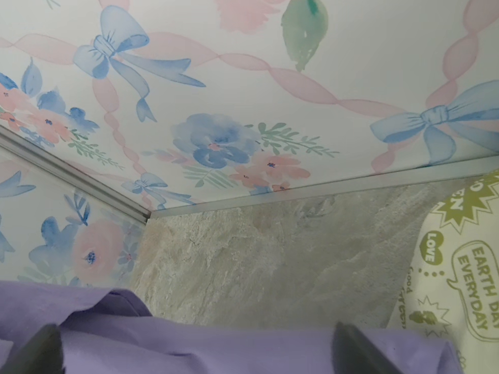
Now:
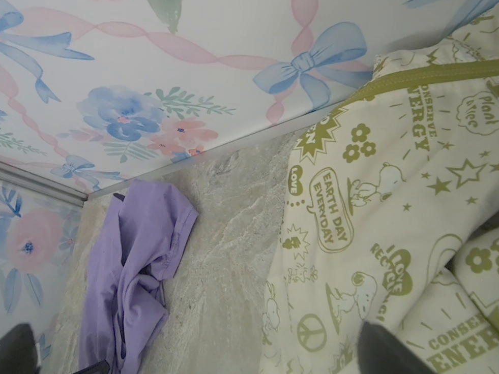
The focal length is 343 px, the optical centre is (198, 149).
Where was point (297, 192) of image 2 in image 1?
[435, 262]
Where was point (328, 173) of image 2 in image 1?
[479, 247]
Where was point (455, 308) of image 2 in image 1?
out of view
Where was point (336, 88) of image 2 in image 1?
[464, 146]
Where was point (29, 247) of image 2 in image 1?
[91, 257]
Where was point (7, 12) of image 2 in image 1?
[135, 34]
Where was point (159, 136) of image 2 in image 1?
[246, 167]
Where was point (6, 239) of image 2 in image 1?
[72, 245]
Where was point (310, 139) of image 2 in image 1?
[455, 205]
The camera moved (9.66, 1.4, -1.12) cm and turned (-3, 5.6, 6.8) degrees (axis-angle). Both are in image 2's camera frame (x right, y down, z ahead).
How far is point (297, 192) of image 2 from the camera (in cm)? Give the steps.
Same point in image 1: (435, 262)
Lens distortion: small, but non-square pixels can throw off triangulation
Estimated depth: about 36.0 cm
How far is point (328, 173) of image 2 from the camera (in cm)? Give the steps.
Same point in image 1: (479, 247)
Lens distortion: small, but non-square pixels can throw off triangulation
Estimated depth: about 34.0 cm
